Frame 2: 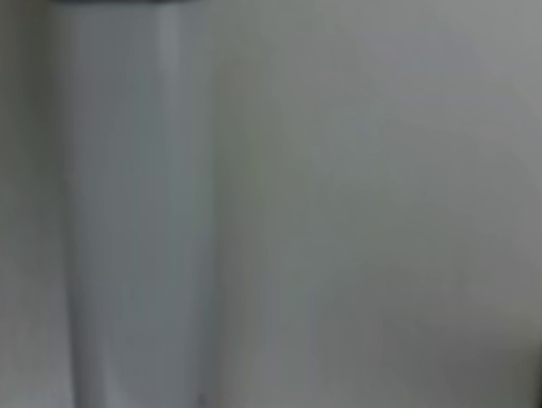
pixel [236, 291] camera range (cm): 11.1
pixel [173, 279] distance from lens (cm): 10.9
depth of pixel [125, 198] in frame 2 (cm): 10.4
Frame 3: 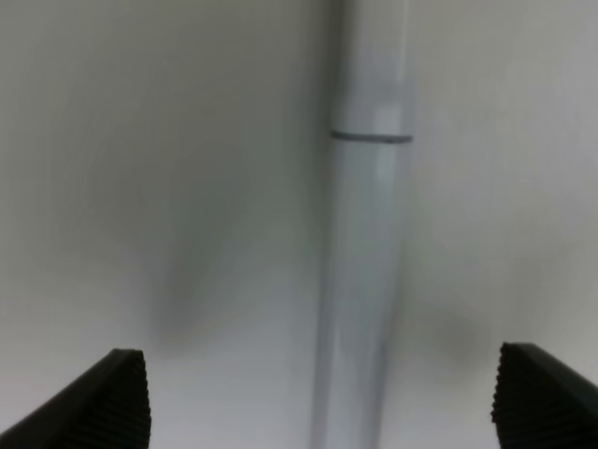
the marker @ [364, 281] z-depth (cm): 12.2
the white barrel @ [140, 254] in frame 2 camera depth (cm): 10.7
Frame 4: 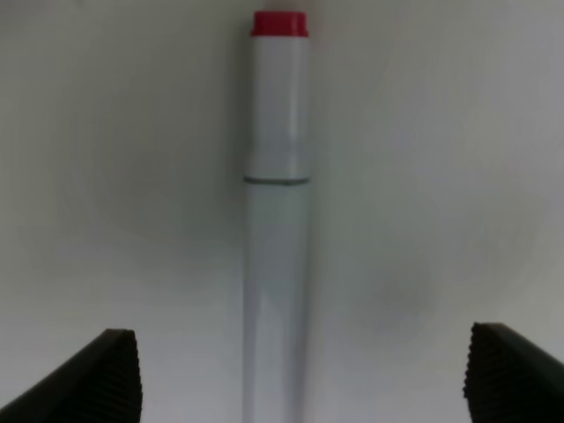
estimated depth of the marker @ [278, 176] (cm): 13.0
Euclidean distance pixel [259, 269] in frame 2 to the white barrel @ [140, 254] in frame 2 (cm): 1.3
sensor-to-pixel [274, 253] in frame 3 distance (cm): 11.9
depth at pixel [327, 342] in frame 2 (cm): 11.4
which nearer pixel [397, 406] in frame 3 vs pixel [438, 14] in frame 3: pixel [438, 14] in frame 3
